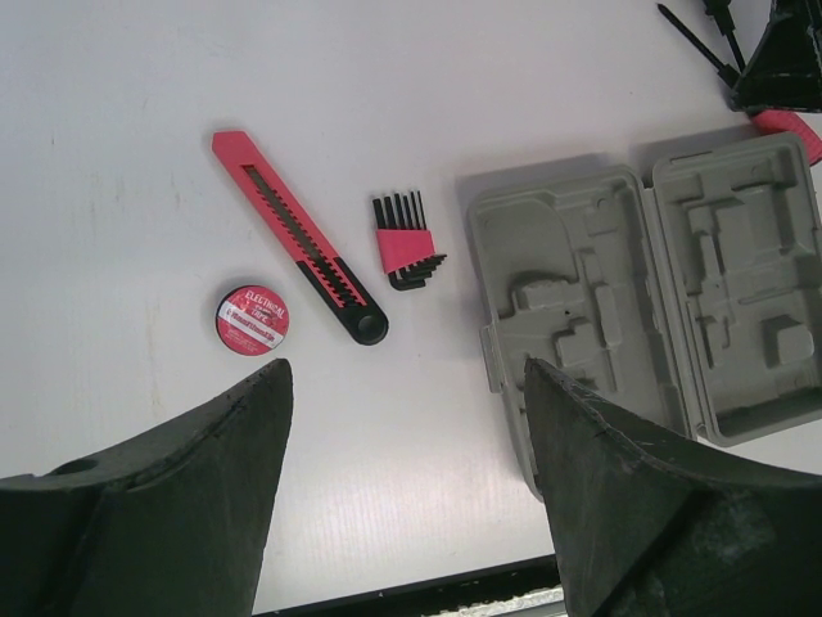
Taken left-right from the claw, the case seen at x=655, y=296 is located 6 in right.
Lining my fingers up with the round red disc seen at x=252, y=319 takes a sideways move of 4 in left.
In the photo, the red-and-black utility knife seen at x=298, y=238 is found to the left of the gripper.
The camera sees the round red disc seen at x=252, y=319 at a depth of 12 in.
